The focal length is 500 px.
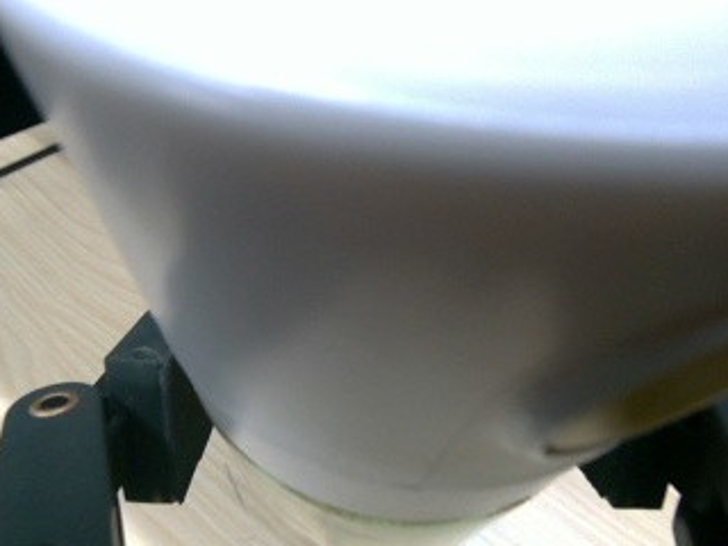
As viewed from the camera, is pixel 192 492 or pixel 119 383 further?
pixel 192 492

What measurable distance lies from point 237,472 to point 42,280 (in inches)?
9.37

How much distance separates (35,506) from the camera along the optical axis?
50mm

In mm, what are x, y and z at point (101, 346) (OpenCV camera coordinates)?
(-200, 56, 362)

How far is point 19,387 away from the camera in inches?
13.07

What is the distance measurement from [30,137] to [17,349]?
30.0 centimetres

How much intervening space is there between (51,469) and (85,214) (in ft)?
1.545

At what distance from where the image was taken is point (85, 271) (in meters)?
0.410

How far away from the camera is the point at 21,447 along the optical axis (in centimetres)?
5.7

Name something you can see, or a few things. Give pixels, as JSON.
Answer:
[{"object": "white lid", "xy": [442, 228]}]

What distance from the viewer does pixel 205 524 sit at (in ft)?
0.981

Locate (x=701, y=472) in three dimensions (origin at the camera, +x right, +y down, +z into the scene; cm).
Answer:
(4.4, 2.6, 6.8)

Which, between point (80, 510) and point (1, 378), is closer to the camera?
point (80, 510)

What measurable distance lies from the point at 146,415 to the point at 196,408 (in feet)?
0.035

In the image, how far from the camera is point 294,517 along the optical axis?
307 millimetres

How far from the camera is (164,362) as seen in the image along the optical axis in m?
0.072

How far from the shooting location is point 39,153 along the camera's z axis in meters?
0.512

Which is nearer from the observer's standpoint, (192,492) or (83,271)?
(192,492)
